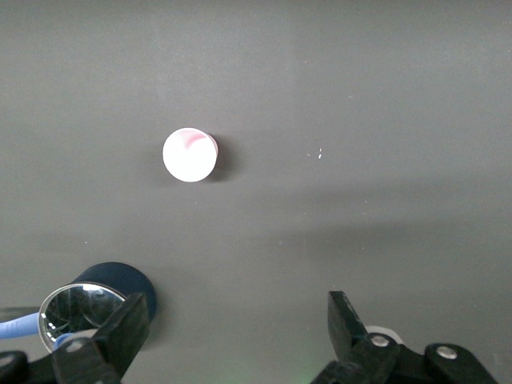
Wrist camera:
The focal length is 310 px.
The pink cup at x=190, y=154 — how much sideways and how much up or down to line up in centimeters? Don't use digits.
ten centimetres to the left; ten centimetres up
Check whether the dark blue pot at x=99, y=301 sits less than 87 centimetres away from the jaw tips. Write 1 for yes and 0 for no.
1
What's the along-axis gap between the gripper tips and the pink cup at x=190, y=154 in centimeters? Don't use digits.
thirty-five centimetres
